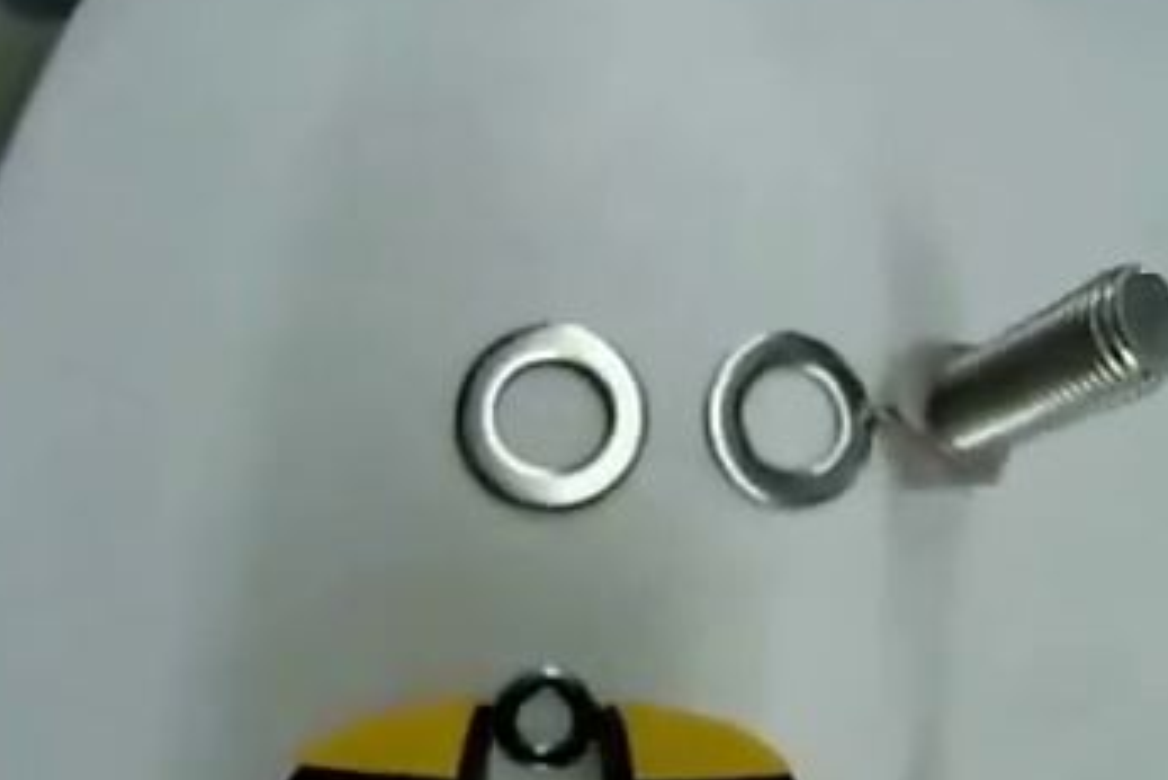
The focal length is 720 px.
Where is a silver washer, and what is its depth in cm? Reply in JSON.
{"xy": [578, 349], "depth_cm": 13.8}
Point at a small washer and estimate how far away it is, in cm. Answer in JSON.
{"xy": [788, 349], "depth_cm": 13.8}
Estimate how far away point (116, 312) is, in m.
0.144
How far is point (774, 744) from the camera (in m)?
0.118
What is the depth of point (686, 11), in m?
0.163
